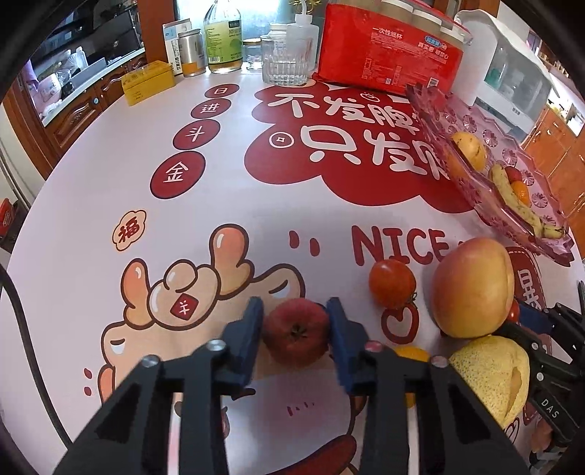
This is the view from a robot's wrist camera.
- straight-line distance the yellow box at (148,82) to the small dark-red apple at (295,334): 47 cm
- the yellow box at (148,82) depth estimate: 27 cm
- point (405,128) to point (255,316) straight line: 30 cm
- point (404,344) distance from lens: 12 cm
- point (201,236) depth value: 15 cm
- which farther point (291,401) vs point (405,128): Point (405,128)
- the small dark-red apple at (295,334) z distance from camera: 10 cm
